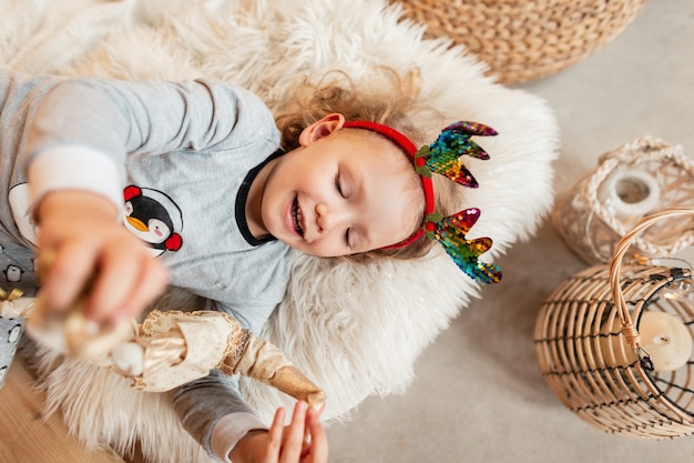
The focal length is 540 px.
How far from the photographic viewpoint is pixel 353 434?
1.18 metres

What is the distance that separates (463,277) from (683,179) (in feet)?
1.74

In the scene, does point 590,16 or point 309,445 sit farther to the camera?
point 590,16

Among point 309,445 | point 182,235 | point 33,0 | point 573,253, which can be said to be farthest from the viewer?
point 573,253

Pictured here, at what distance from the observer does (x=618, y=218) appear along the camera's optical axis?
1.15 metres

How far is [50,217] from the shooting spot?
0.41m

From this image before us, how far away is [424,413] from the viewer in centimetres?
120

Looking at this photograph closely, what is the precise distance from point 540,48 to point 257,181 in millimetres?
701

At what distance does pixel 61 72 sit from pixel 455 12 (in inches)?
31.2

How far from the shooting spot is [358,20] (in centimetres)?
103

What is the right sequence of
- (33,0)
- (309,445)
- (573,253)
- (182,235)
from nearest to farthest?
(309,445) < (182,235) < (33,0) < (573,253)

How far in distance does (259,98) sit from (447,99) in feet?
1.14

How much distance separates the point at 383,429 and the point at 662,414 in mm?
549

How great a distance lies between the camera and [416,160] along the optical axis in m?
0.84

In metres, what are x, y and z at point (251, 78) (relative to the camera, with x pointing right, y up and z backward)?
(-0.19, 0.30, -1.04)

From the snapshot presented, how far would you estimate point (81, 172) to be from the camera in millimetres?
456

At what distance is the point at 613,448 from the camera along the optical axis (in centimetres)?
119

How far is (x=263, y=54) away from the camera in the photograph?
3.42 feet

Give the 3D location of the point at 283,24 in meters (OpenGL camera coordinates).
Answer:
(-0.12, 0.39, -1.03)

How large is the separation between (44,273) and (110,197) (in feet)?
0.35

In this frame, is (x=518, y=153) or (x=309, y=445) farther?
(x=518, y=153)

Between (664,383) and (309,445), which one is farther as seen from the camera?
(664,383)

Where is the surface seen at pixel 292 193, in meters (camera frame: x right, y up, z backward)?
(-0.08, 0.06, -0.83)
